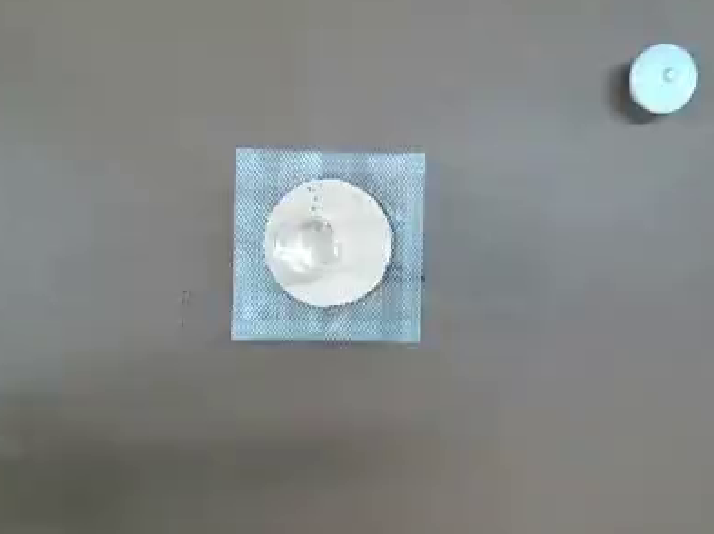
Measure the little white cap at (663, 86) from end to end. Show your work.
Physical size ≈ 5.2 cm
Edges: (663, 44), (663, 113)
Size in the image = 113 − 44 = 69 px
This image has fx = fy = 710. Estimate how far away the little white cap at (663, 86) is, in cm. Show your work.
Distance = focal length × physical size / size in the image = 710 × 5.2 / 69 = 53.5 cm
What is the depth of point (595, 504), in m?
0.607
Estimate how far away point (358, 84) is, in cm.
57.7
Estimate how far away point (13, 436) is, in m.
0.610
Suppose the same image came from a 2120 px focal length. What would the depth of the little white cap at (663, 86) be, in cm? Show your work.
Distance = focal length × physical size / size in the image = 2120 × 5.2 / 69 = 159.8 cm
